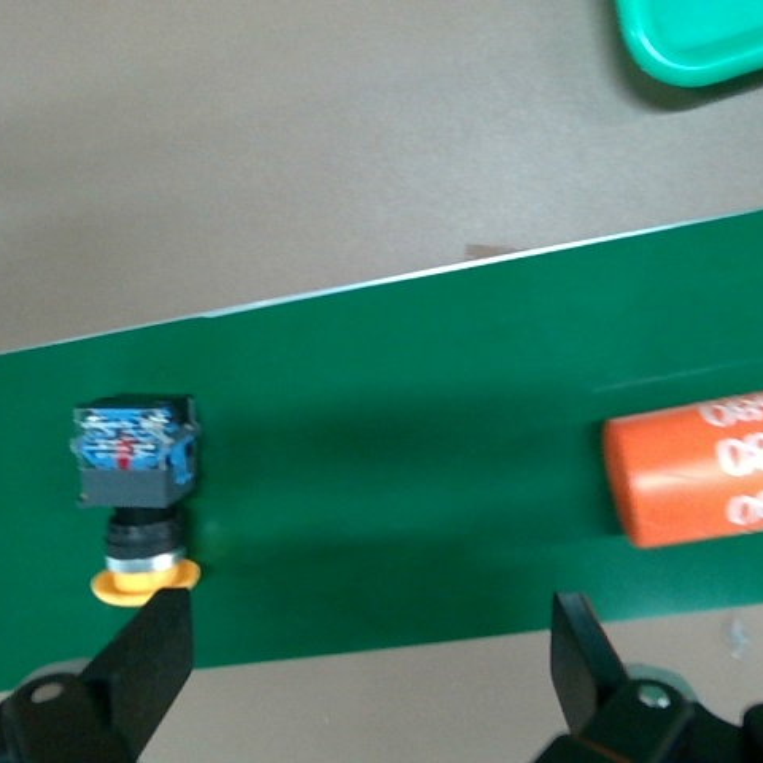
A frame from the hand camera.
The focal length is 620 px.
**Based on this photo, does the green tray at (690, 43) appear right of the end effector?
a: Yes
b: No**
a

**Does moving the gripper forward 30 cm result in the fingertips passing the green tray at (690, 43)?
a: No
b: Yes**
b

